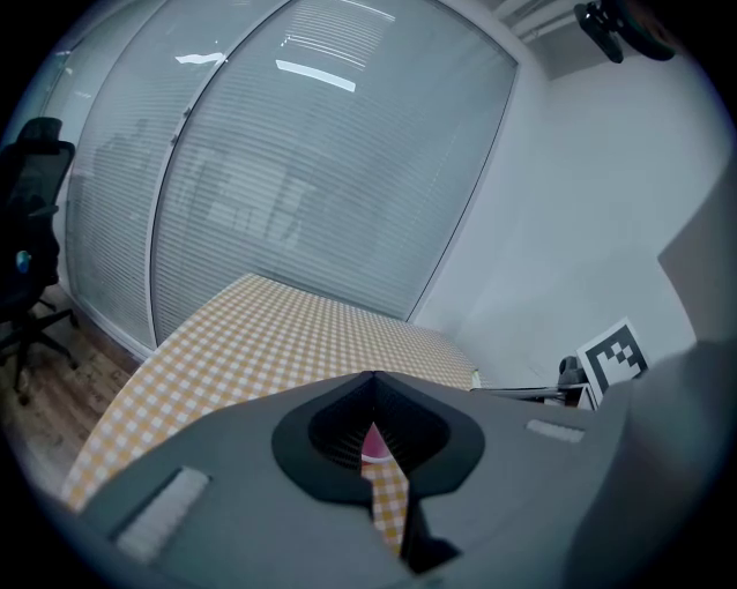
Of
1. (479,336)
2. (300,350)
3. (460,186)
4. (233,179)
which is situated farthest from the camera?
(479,336)

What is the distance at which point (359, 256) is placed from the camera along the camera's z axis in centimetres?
57.4

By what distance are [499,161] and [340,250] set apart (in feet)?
2.492

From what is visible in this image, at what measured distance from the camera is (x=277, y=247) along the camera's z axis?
508mm

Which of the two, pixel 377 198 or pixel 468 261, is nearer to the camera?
pixel 377 198

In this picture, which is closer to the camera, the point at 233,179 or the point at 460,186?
the point at 233,179

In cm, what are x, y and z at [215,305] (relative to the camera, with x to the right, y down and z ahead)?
(-29.7, 2.2, 27.6)

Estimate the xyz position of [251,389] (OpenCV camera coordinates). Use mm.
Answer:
(-150, 123, 183)

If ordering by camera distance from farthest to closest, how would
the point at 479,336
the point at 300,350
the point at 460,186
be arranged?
the point at 479,336
the point at 460,186
the point at 300,350

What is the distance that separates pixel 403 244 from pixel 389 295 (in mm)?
193

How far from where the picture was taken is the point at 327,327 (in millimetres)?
405

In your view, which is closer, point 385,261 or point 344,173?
point 344,173

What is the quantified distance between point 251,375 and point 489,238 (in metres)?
0.857

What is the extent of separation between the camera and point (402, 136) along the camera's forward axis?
0.448 metres

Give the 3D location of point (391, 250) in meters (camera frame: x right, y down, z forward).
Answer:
(0.078, -0.154, 0.586)

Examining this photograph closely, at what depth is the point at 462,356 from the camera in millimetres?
581

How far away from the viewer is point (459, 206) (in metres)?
0.573

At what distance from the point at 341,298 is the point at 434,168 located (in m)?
0.573

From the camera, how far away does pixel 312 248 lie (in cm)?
53.3

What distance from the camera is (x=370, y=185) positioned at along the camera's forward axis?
0.495 m

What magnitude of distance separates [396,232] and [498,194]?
1.601 feet

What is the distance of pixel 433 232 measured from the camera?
0.593m

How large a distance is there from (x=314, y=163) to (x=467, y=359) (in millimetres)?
836
